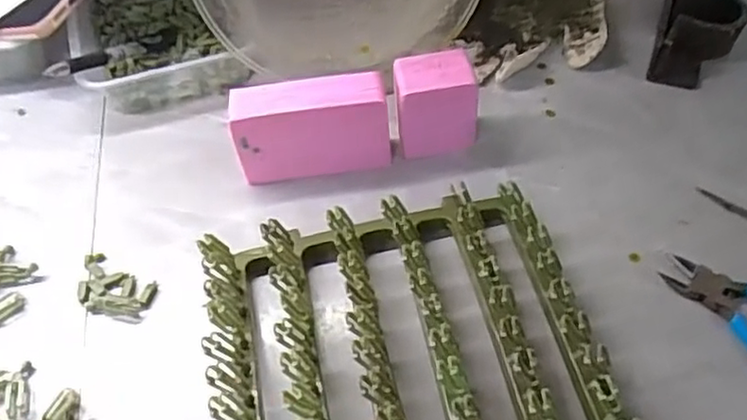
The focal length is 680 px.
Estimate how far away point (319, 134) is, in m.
0.481
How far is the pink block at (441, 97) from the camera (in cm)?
49.7
